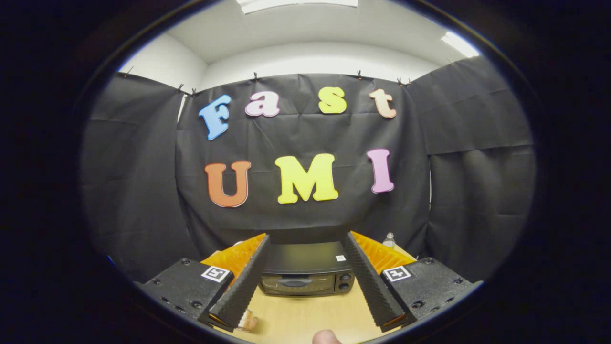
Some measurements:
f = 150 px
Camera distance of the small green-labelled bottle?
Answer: can't see any small green-labelled bottle
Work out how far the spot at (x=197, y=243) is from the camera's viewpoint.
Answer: about 0.754 meters
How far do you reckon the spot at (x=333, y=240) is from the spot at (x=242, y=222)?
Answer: about 0.564 meters
